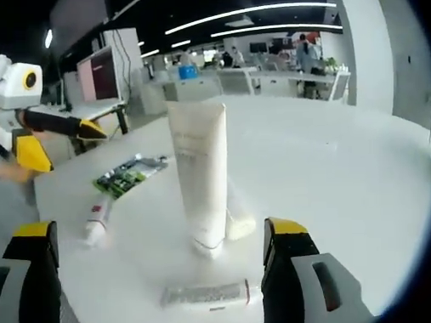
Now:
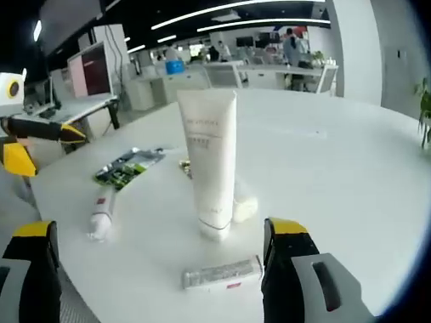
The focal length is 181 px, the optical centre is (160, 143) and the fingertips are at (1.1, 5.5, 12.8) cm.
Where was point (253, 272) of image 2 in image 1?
[238, 297]
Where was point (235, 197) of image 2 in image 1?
[232, 214]
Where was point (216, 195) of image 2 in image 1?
[205, 214]
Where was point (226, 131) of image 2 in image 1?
[215, 146]
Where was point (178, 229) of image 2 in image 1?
[171, 242]
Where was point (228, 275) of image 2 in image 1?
[212, 299]
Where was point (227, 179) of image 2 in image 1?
[217, 198]
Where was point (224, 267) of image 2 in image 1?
[208, 289]
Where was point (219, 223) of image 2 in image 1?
[210, 243]
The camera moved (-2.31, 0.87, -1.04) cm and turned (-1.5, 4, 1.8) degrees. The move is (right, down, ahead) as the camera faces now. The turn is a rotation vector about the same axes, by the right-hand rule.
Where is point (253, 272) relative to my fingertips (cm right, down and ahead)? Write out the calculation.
Match in image 1: (238, 297)
Lens distortion: large, but it has little effect on this depth
Without the rotation = (238, 297) rotated by (1.5, -4, -1.8) degrees = (226, 283)
Parallax in x = 226 − 253 = -27 px
Pixels from centre = 226 − 160 = 66 px
Depth = (focal length × move right − pixels from centre × move ahead) ÷ parallax = (181 × (-2.31) − 66 × (-1.04)) ÷ (-27) = (-418.11 − (-68.64)) ÷ (-27) = -349.47 ÷ (-27) = 12.9 cm
Right of the camera ≈ 9.3 cm
Down from the camera ≈ 13.0 cm
From the fingertips = (right, down, depth) − fingertips = (9.3, 13.0, 12.9) − (1.1, 5.5, 12.8) = (8.2, 7.5, 0.1) cm
Would closing now pinch that exact spot? no
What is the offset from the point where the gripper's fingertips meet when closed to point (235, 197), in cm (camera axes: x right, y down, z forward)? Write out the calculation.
Match in image 1: (232, 214)
Lens distortion: large, but it has little effect on this depth
Without the rotation = (232, 214) rotated by (1.5, -4, -1.8) degrees = (219, 205)
Parallax in x = 219 − 235 = -16 px
Pixels from centre = 219 − 160 = 59 px
Depth = (focal length × move right − pixels from centre × move ahead) ÷ parallax = (181 × (-2.31) − 59 × (-1.04)) ÷ (-16) = (-418.11 − (-61.36)) ÷ (-16) = -356.75 ÷ (-16) = 22.3 cm
Right of the camera ≈ 10.3 cm
Down from the camera ≈ 7.4 cm
From the fingertips = (right, down, depth) − fingertips = (10.3, 7.4, 22.3) − (1.1, 5.5, 12.8) = (9.2, 1.9, 9.5) cm
Would closing now pinch that exact spot? no
